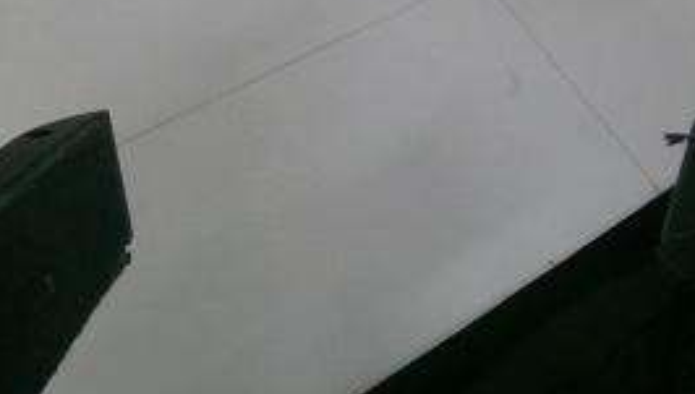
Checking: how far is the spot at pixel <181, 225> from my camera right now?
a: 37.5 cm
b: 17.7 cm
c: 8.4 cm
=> b
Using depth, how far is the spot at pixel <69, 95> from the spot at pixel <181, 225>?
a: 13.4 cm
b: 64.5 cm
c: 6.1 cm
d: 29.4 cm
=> c
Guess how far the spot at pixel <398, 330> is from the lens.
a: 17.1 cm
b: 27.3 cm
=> a
